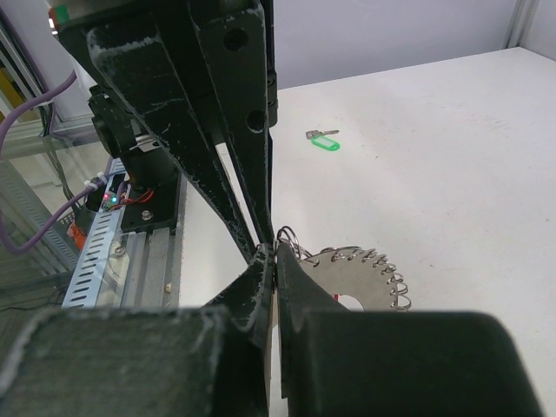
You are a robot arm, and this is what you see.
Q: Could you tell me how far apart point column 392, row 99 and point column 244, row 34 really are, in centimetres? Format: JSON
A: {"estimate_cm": 55.8}
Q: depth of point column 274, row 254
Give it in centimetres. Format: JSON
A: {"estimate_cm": 12.9}
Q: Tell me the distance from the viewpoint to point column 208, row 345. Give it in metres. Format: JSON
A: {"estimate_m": 0.032}
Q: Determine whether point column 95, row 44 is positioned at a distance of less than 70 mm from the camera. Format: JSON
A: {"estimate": false}
